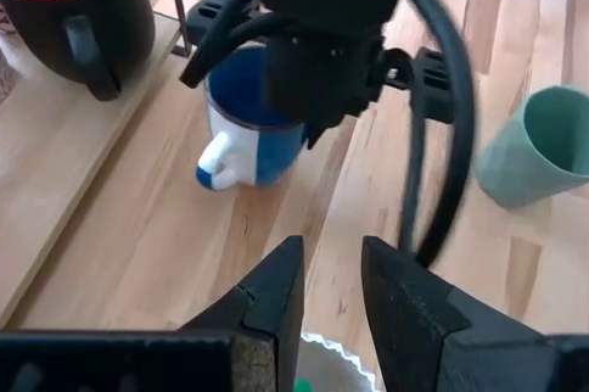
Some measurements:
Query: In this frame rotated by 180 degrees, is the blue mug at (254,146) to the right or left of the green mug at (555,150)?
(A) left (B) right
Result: B
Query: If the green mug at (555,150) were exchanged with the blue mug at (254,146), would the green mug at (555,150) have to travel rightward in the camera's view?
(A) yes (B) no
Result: B
